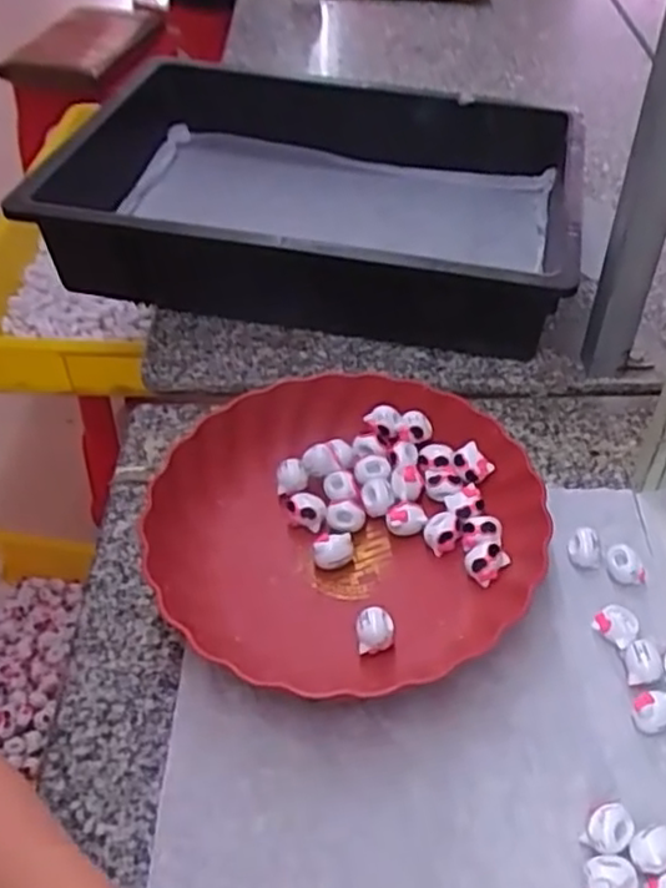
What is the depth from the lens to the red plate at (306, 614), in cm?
51.7
